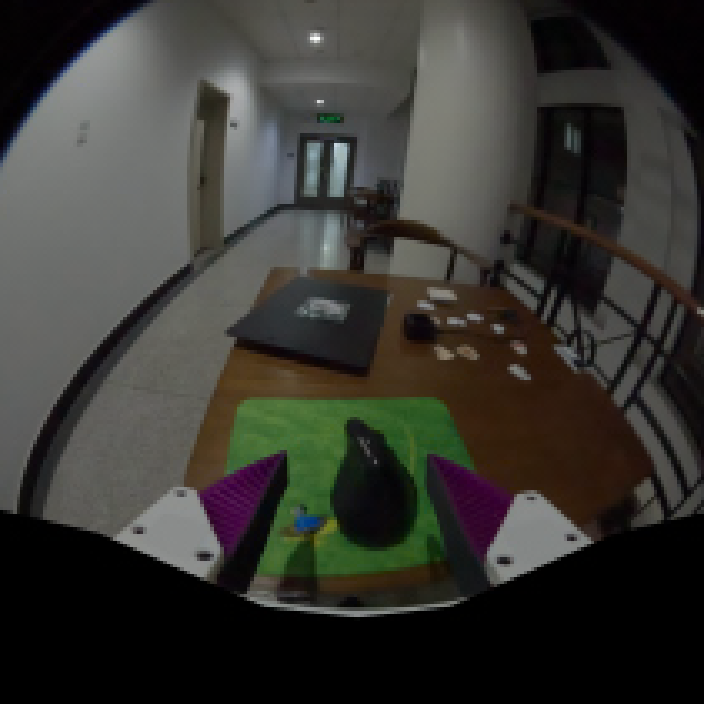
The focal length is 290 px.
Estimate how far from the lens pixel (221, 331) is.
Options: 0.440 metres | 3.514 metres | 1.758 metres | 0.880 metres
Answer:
1.758 metres
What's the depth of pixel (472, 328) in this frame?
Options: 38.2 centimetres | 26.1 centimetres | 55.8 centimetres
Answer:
55.8 centimetres
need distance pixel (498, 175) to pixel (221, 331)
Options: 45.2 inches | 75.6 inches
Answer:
75.6 inches
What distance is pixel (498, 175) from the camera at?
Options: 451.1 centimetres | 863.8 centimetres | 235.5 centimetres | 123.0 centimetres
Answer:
123.0 centimetres
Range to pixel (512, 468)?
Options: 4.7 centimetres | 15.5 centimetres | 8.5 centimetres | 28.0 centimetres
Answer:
28.0 centimetres
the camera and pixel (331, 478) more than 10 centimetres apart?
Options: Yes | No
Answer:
Yes
